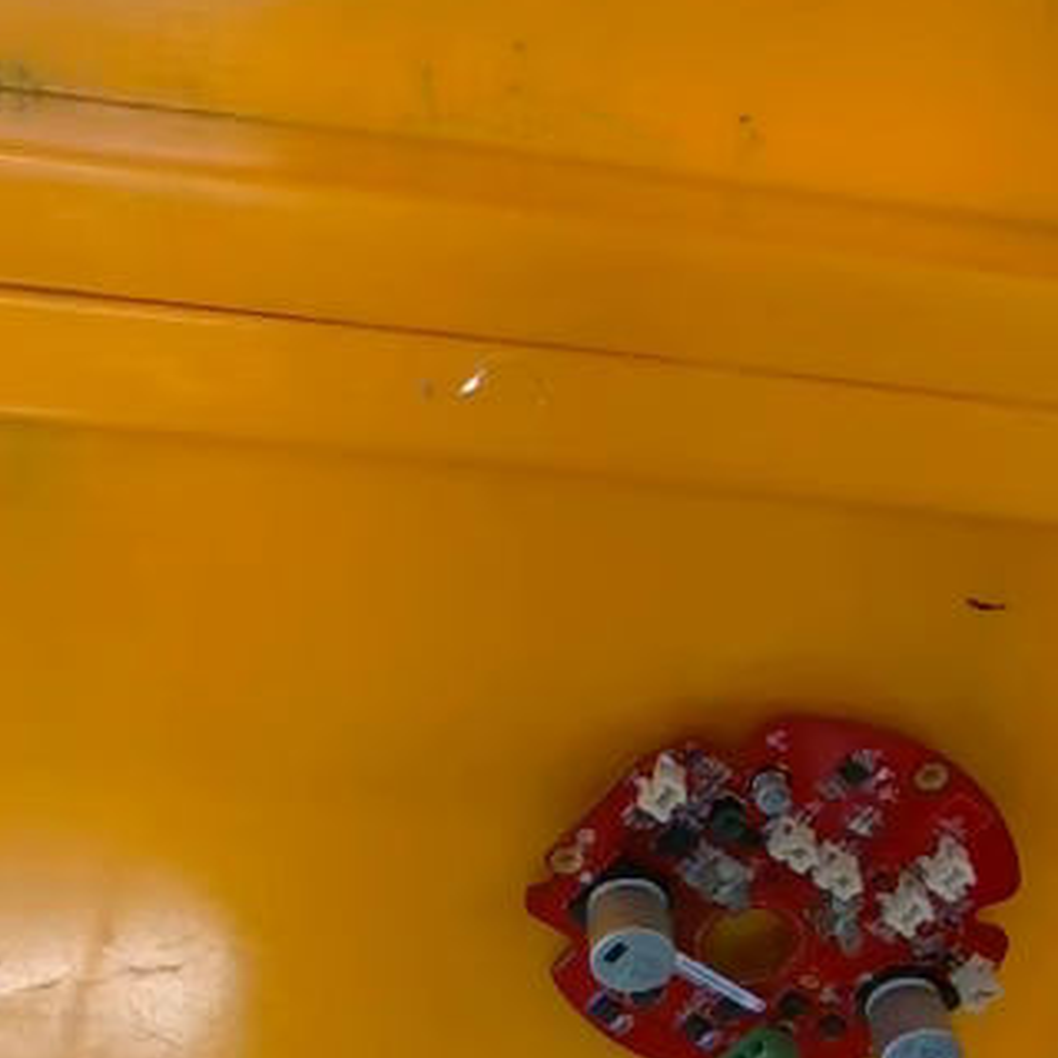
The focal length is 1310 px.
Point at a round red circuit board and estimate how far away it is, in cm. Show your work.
Pixel: (857, 854)
Endpoints: (546, 880), (979, 911)
Span in pixels = sqrt((979 - 546)^2 + (911 - 880)^2) = 434 px
Actual span: about 8.6 cm
Distance = focal length * actual span / span in pixels = 1310 * 8.6 / 434 = 26.0 cm
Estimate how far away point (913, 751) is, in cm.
23.6
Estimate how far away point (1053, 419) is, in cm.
16.3
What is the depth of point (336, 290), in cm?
15.1
